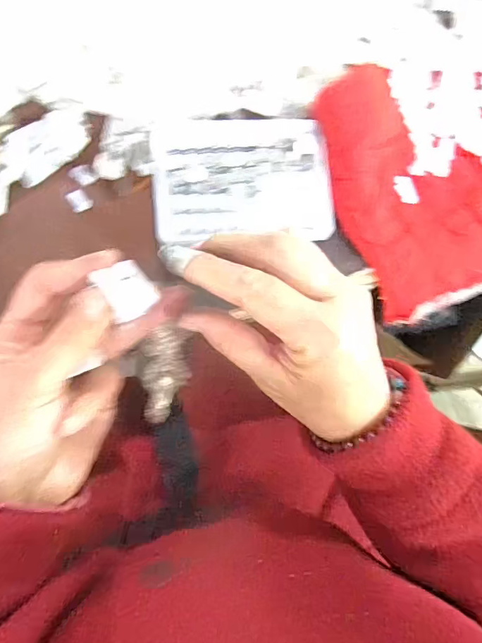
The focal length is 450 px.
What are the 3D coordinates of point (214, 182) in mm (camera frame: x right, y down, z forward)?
(-20, -106, 342)

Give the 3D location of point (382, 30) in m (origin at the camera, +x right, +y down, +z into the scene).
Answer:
(0.119, -0.245, 0.377)

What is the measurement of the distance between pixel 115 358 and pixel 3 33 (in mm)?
272

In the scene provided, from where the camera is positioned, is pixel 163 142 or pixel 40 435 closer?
pixel 40 435

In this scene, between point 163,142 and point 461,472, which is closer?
point 461,472

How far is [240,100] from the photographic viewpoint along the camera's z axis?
1.210 feet

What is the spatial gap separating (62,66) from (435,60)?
31.2 cm

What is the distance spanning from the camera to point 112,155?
35.2 centimetres

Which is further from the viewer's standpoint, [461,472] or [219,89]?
[219,89]

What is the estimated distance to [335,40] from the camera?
14.77 inches

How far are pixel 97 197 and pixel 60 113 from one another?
70mm

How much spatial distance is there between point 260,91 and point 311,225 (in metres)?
0.125

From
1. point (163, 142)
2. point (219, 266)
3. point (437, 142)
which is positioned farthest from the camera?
point (437, 142)

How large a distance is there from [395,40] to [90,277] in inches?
13.47

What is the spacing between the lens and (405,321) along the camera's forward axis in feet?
1.288

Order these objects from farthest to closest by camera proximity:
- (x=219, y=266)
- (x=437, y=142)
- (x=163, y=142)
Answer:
(x=437, y=142) → (x=163, y=142) → (x=219, y=266)

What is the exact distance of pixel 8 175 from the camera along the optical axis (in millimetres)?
338

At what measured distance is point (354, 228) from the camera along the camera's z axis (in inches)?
14.18

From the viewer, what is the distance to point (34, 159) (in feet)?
1.129

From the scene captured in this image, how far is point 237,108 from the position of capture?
36.8 cm

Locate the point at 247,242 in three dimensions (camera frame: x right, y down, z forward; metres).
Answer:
(0.003, -0.037, 0.210)

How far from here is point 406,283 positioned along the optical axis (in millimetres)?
379

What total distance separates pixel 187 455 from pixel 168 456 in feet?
0.052
